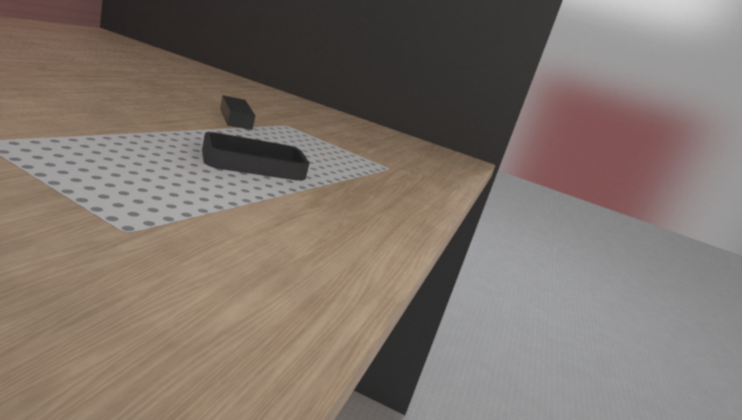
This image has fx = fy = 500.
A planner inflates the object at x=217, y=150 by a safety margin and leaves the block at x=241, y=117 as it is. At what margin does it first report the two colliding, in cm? 13.6
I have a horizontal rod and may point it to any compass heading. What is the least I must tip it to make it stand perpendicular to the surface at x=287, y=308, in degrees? 90
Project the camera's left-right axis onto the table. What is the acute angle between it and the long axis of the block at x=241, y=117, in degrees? 68
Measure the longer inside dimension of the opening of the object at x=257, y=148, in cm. 12.2
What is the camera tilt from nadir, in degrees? 71
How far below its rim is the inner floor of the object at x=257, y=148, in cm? 1.6
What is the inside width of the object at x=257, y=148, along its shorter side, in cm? 7.3
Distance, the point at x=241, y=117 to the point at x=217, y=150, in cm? 22.6
